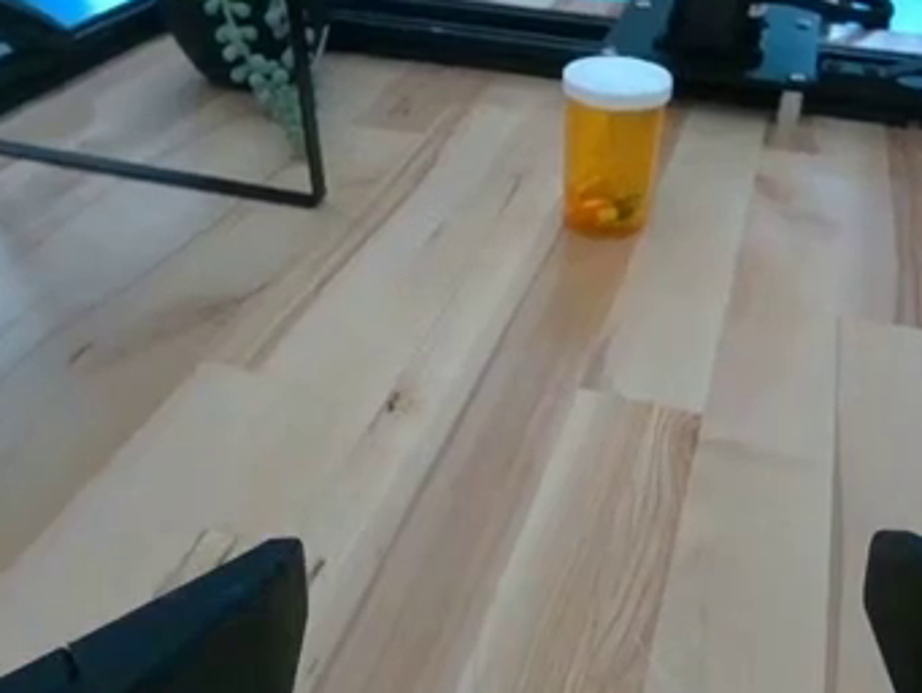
true width of the wide orange medicine bottle seen at (615, 85): 39 mm
length (the wide orange medicine bottle seen at (615, 85)): 73 mm
the wide orange medicine bottle seen at (615, 85) range from camera: 357 mm
